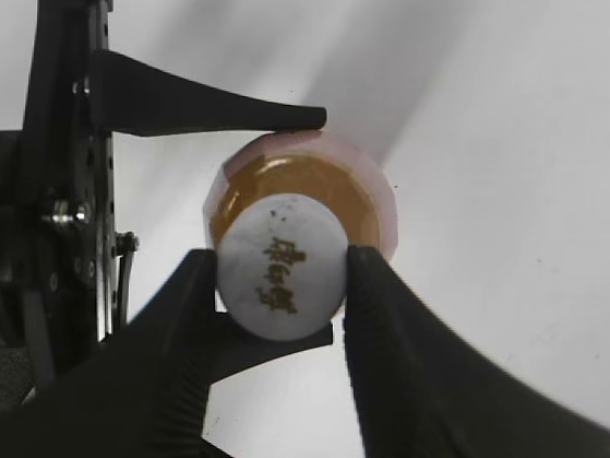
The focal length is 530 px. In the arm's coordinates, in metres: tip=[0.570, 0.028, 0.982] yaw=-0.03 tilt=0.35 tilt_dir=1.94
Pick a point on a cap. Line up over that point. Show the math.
Cap: pixel (283, 267)
Where the gripper would land: (283, 288)
Gap right in the image ≈ 0.000 m
Gap up in the image ≈ 0.007 m
Image right, in the arm's axes = (cos(yaw), sin(yaw)) = (cos(-0.03), sin(-0.03)) = (1.000, -0.030)
Image up, in the arm's axes = (-sin(yaw), cos(yaw)) = (0.030, 1.000)
Move = gap right × image right + gap up × image up = 0.000 × (1.000, -0.030) + 0.007 × (0.030, 1.000) = (0.000, 0.007) m
Goal = tip + move = (0.570, 0.028) + (0.000, 0.007) = (0.570, 0.035) m
Length of the move = √(0.000² + 0.007²) = 0.007 m
Lined up before moving (within 0.02 m)? 0.007 < 0.02, so yes
